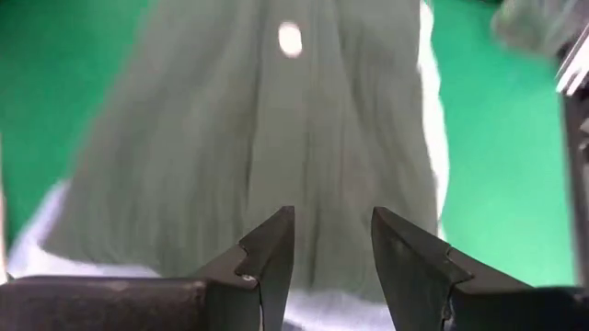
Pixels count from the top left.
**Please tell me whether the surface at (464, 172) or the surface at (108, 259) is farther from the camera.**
surface at (464, 172)

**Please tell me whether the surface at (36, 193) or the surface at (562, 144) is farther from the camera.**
surface at (562, 144)

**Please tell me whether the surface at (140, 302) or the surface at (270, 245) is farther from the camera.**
surface at (270, 245)

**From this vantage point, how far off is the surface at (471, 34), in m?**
0.343

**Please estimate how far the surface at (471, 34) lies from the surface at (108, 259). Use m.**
0.414

